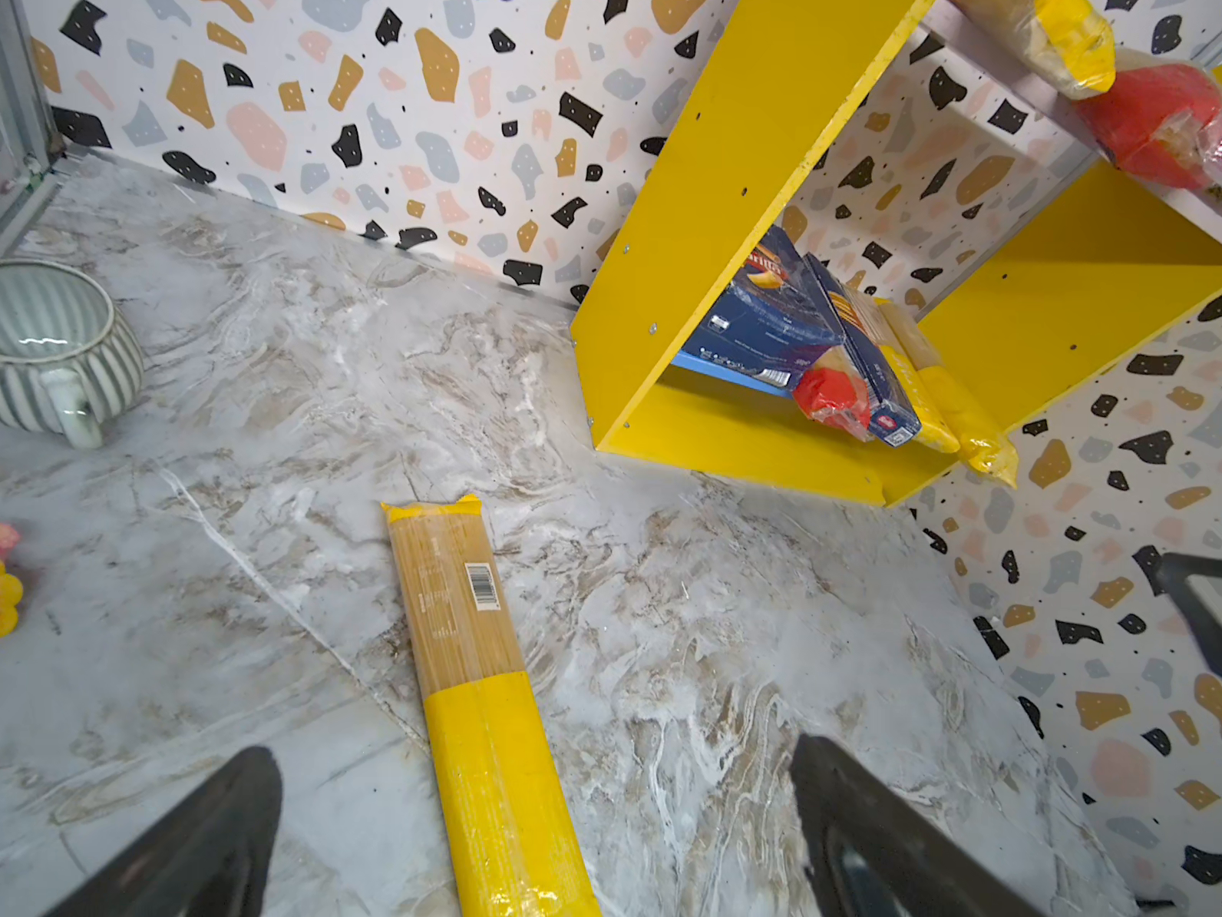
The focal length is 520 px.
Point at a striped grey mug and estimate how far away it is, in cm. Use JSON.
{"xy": [35, 339], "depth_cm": 37.0}
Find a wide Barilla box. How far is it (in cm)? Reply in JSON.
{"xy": [767, 330], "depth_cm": 46.2}
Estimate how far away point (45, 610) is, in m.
0.314
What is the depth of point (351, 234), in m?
0.647
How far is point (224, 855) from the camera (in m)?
0.078
